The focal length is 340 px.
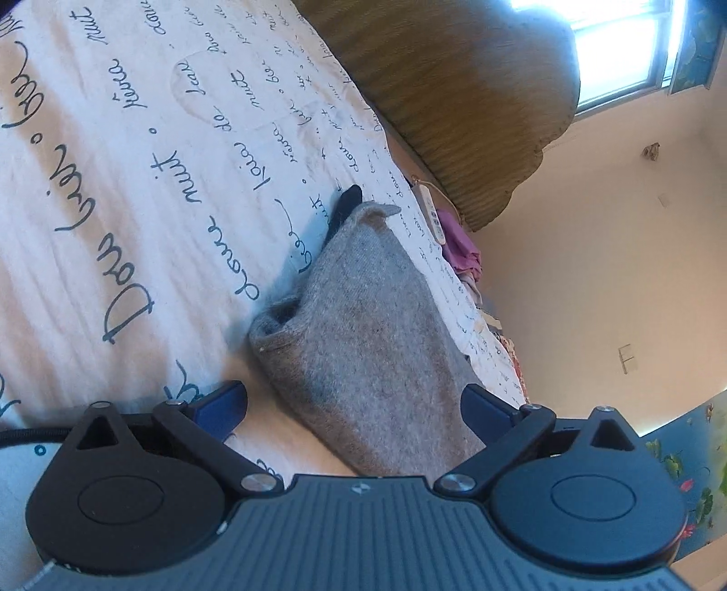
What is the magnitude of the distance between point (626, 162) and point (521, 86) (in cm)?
144.5

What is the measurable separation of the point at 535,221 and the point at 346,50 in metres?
1.666

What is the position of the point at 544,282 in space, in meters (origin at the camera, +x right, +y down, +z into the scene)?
(1.114, -0.151, 1.821)

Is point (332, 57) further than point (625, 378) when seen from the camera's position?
No

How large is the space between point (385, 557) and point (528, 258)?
7.004ft

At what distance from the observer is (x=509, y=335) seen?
1.865 m

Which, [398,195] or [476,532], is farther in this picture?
[398,195]

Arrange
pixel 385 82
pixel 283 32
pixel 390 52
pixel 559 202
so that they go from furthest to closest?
pixel 559 202 > pixel 385 82 > pixel 390 52 > pixel 283 32

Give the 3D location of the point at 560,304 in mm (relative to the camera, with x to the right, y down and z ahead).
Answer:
(1194, -22, 1762)

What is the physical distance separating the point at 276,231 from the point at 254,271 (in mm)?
42

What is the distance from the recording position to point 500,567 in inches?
1.52

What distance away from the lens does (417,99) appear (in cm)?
91.2

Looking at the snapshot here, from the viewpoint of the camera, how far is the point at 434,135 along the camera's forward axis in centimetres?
109.5

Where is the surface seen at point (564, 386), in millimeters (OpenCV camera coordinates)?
(1206, 461, 1693)

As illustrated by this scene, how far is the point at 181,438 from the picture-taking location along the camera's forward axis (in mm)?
72

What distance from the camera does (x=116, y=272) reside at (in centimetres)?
10.2

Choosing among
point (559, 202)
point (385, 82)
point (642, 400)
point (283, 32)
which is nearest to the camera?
point (283, 32)

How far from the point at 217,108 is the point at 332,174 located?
14.4 cm

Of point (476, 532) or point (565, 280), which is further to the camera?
point (565, 280)

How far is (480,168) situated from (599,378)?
4.524 ft

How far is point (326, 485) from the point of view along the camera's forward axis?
0.061 m

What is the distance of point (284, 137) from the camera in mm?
255

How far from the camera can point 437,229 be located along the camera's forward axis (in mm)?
833
